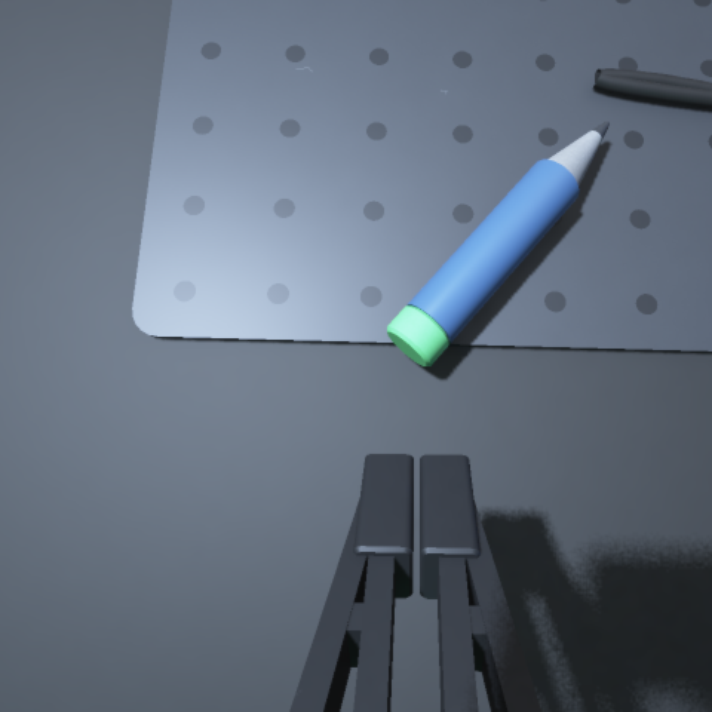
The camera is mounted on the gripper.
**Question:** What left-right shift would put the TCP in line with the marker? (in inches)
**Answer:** Right 0.8 inches

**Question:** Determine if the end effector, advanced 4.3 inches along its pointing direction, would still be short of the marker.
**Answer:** No

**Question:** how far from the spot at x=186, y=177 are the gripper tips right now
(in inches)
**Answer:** About 5.2 inches

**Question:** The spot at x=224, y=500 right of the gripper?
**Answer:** No

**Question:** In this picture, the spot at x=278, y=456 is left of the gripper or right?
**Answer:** Left

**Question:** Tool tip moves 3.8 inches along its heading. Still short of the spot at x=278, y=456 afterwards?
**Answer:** No

